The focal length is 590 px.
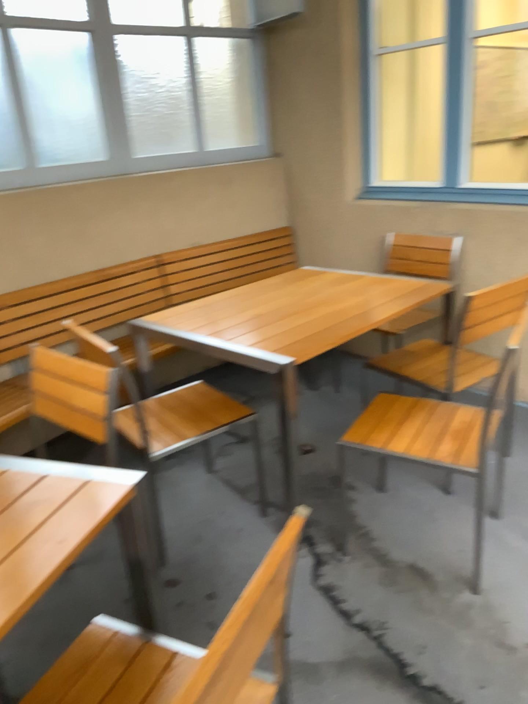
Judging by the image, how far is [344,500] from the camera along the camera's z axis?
2.42 meters

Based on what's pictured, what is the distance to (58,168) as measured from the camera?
3100mm

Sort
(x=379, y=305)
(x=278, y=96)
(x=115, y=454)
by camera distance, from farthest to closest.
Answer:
(x=278, y=96) → (x=379, y=305) → (x=115, y=454)

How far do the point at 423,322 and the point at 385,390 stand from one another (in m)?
0.58

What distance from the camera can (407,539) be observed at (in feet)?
7.09

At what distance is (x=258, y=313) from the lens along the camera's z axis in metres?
2.45

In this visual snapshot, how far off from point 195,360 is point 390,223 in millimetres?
1469

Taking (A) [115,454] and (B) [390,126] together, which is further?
(B) [390,126]

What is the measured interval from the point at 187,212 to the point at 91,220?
665 millimetres

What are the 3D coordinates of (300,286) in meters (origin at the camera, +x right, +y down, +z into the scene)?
(0.18, -0.28, 2.84)

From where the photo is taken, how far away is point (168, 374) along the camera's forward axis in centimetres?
362

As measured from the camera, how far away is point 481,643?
67.4 inches

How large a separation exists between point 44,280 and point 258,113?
190 cm

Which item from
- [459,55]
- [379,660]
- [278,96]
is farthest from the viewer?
[278,96]

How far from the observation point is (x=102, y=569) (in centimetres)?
210

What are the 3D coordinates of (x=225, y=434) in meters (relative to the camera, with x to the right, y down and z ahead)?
(-0.19, 0.47, 3.06)

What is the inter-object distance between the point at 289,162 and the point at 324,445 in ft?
6.55

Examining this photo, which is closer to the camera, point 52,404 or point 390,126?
point 52,404

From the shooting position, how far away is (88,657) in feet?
3.95

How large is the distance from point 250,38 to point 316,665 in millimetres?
3599

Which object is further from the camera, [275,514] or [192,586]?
[275,514]

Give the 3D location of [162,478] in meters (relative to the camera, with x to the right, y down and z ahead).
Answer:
(-0.45, 0.60, 2.64)

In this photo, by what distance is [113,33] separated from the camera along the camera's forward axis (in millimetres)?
3213
